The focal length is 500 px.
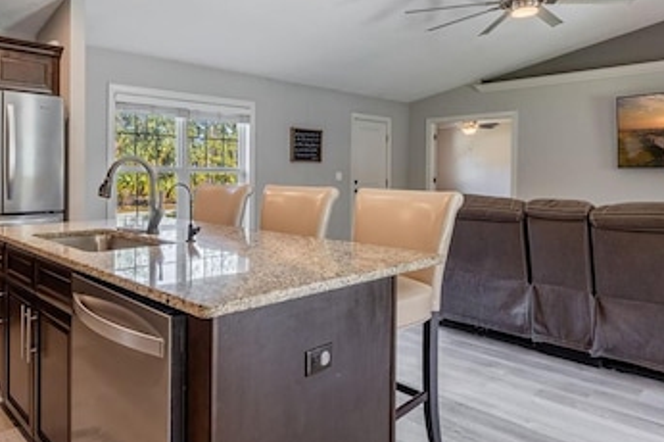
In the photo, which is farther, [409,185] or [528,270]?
[409,185]

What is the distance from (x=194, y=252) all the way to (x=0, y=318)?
1124mm

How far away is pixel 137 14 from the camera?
12.0 feet

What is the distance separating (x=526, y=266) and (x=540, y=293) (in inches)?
6.9

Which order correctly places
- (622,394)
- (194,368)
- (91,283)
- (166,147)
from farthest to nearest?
1. (166,147)
2. (622,394)
3. (91,283)
4. (194,368)

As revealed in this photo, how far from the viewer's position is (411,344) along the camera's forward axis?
357cm

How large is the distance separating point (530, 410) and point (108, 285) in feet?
7.41

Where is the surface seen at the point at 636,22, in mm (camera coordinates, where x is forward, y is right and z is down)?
(6257, 3293, -2274)

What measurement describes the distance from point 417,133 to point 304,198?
19.0 feet

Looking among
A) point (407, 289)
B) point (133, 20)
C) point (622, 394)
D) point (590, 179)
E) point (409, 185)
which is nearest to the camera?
point (407, 289)

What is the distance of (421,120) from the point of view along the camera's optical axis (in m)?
8.01

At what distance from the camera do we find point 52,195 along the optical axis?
3257 mm

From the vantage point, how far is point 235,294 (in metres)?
1.11

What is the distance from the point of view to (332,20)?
4.57 m

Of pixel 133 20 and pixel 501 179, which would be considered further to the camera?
pixel 501 179

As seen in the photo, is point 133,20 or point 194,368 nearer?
point 194,368

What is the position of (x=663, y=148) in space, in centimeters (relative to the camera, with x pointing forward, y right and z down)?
(636, 351, -85)

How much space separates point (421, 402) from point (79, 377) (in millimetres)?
1329

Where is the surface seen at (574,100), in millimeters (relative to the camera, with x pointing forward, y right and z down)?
(6894, 2908, -1546)

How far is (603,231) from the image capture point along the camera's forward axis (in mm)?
3220

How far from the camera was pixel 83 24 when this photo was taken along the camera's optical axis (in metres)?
3.28

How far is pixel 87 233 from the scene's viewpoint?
2120 millimetres

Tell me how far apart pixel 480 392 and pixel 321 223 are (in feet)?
4.19
